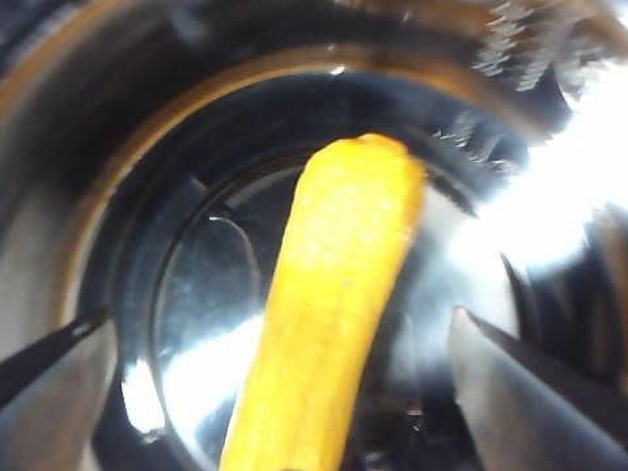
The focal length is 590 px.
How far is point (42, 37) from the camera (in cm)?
16.7
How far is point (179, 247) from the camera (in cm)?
22.3
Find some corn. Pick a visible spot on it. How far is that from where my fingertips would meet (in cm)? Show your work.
Where the fingertips would meet: pixel (282, 321), depth ≈ 13.4 cm
Corn: pixel (330, 314), depth ≈ 16.3 cm
Forward = object depth - fingertip depth = 16.3 - 13.4 = 2.9 cm
Right of the fingertips ≈ 1.3 cm
Down from the fingertips ≈ 0.4 cm
Straight-line distance = √(forward² + right² + down²) = √(2.9² + 1.3² + 0.4²) = 3.2 cm
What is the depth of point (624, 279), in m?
0.174
